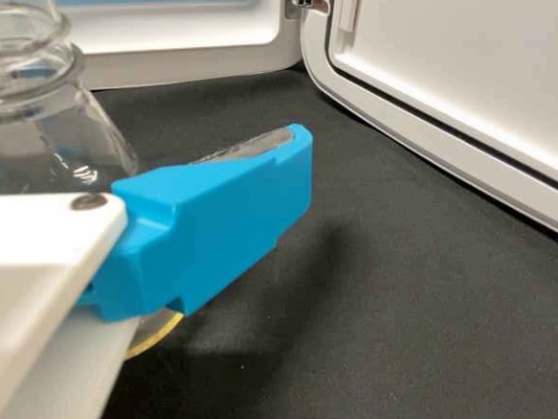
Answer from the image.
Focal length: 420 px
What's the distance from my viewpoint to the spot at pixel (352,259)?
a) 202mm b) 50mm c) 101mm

a)

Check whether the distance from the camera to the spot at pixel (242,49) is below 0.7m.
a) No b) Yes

b)

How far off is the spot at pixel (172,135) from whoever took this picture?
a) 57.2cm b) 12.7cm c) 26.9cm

c)

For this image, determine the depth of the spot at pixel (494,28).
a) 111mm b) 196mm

b)

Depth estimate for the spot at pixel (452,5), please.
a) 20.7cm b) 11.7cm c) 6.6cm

a)

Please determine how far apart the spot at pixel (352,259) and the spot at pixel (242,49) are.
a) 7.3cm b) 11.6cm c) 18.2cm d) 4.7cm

c)

